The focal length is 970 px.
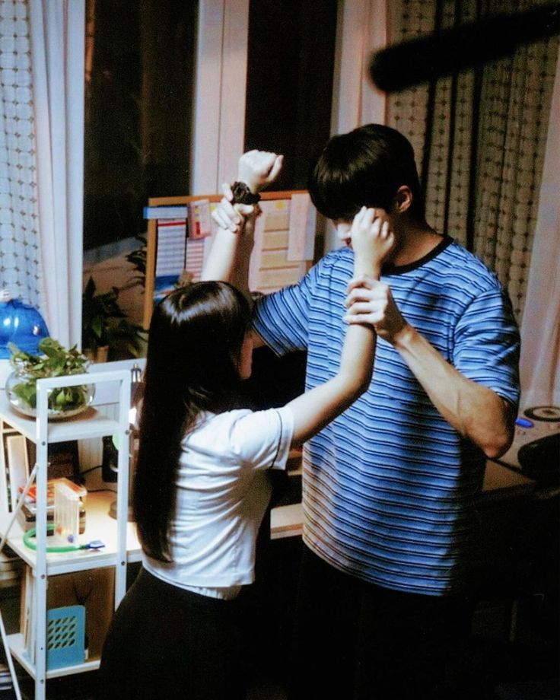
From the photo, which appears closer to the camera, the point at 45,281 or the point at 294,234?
the point at 45,281

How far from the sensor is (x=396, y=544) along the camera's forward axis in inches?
64.4

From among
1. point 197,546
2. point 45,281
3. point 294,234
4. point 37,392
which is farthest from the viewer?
point 294,234

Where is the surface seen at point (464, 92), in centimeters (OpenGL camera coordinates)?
(61, 84, -318)

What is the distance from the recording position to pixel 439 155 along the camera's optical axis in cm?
318

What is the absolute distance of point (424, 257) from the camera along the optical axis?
1610 millimetres

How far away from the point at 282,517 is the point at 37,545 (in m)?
0.64

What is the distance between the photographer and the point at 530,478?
2.67 m

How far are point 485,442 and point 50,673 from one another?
1408mm

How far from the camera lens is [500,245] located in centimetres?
337

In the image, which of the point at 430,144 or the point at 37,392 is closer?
the point at 37,392

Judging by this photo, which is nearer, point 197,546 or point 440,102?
point 197,546

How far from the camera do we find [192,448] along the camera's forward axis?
5.10ft

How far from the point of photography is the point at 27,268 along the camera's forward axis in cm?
257

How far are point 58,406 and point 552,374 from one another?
1858 millimetres

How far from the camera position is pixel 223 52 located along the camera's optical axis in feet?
9.51

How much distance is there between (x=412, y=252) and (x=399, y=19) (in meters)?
1.65

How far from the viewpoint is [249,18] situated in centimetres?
297

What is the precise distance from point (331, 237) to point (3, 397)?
129 centimetres

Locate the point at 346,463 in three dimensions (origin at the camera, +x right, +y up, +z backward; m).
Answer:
(0.12, -0.20, -1.68)

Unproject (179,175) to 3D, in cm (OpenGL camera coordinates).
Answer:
(-31, 53, -295)

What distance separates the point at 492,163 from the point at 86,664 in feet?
6.78

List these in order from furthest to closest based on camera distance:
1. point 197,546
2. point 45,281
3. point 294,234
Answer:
1. point 294,234
2. point 45,281
3. point 197,546
